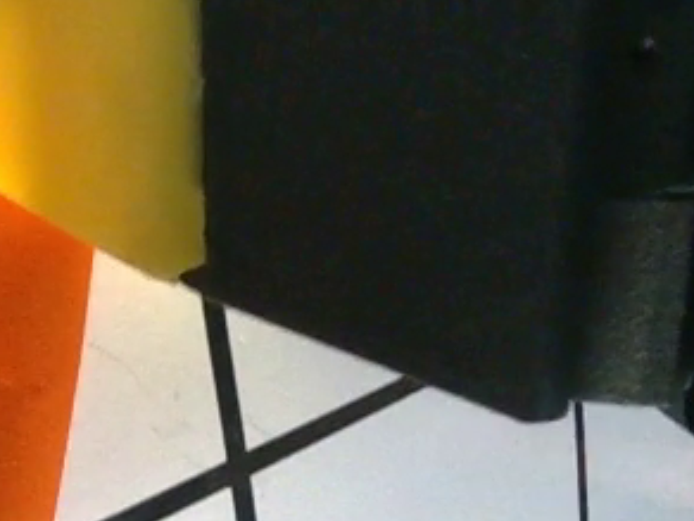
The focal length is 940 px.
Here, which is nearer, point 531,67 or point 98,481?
point 531,67

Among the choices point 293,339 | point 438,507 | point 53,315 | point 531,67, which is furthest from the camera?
point 438,507

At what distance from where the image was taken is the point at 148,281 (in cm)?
12.3

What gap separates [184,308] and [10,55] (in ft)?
0.16

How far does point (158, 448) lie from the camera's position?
125mm

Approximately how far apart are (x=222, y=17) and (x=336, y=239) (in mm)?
20

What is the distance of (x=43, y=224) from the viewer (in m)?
0.11

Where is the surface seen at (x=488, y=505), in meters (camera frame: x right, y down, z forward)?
(0.028, 0.049, 0.189)

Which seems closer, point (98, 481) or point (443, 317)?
point (443, 317)

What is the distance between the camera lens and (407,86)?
7.7 centimetres

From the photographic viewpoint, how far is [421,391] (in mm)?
169

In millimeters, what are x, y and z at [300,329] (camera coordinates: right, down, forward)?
(-4, 6, 82)

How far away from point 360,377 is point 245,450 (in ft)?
0.09

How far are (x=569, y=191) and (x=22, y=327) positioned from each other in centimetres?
6.5

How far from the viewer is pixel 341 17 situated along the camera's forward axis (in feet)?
0.25

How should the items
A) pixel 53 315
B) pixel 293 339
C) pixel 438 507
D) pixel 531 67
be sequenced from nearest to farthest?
1. pixel 531 67
2. pixel 53 315
3. pixel 293 339
4. pixel 438 507

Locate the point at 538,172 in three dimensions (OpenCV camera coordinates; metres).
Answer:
(0.015, -0.007, 0.078)

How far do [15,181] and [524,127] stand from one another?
4.9 cm

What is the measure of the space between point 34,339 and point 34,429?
0.036 ft

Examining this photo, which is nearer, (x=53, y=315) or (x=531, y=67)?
(x=531, y=67)

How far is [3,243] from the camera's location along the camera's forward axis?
0.347 ft

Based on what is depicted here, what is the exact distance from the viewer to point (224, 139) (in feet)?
0.26

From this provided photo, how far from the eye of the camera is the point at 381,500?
16.3cm
